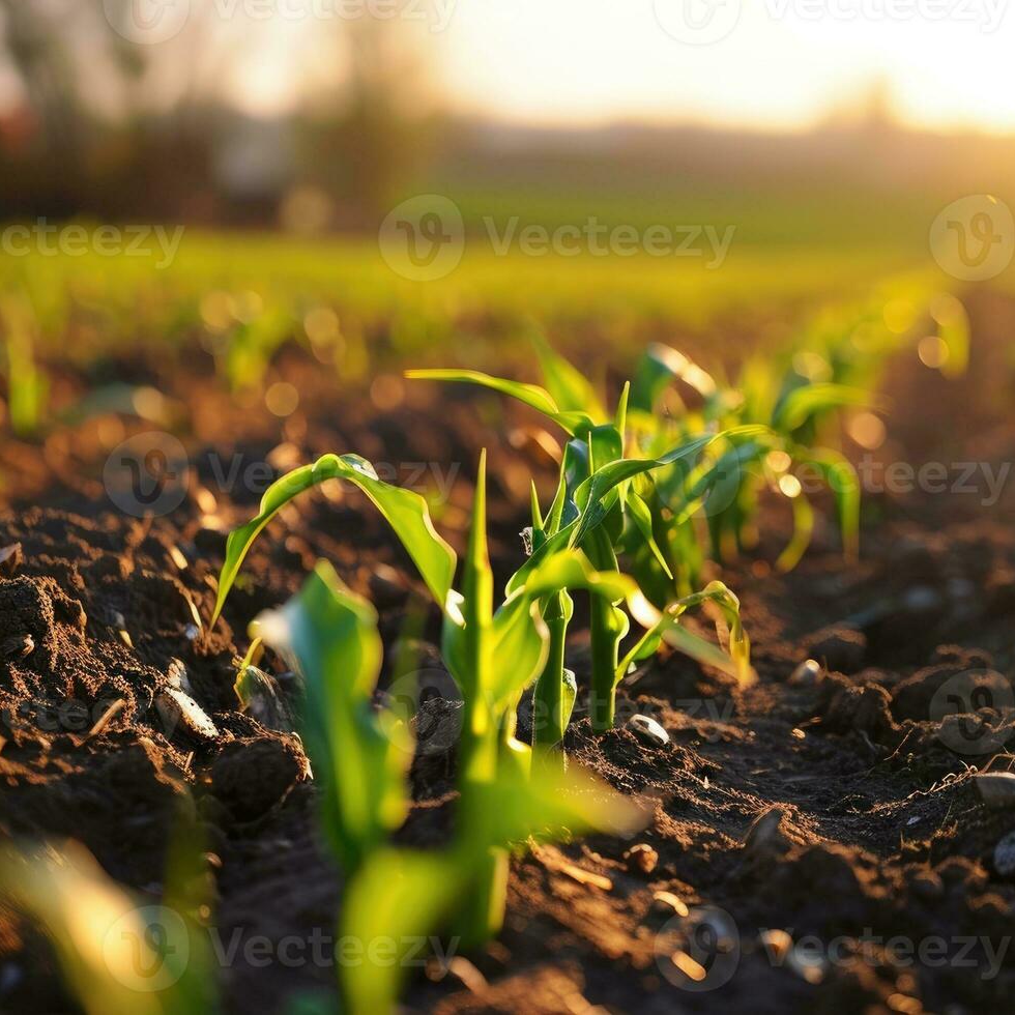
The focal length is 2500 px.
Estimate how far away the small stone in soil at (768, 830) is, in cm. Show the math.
Edges: (770, 807), (769, 853)
Physical size ≈ 2.6 cm
Size in the image = sqrt((770 - 769)^2 + (853 - 807)^2) = 46 px
Distance = focal length * physical size / size in the image = 2500 * 2.6 / 46 = 141.3 cm
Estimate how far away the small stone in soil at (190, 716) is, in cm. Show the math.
Edges: (157, 693), (215, 739)
Physical size ≈ 4.2 cm
Size in the image = sqrt((215 - 157)^2 + (739 - 693)^2) = 74 px
Distance = focal length * physical size / size in the image = 2500 * 4.2 / 74 = 141.9 cm
